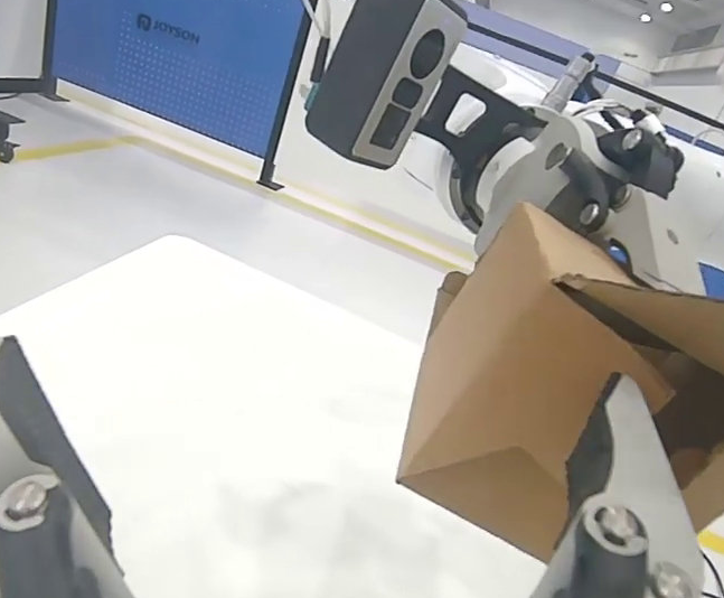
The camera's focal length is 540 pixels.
1. Give me the range from the camera to the spot at (487, 461).
A: 9.5 cm
B: 15.2 cm
B
2. Who's farther from the camera here, the spot at (483, 343) or the spot at (203, 12)?
A: the spot at (203, 12)
B: the spot at (483, 343)
A
3. I need to know if the spot at (716, 212) is closer than 60 cm to the camera.
A: No
B: Yes
B
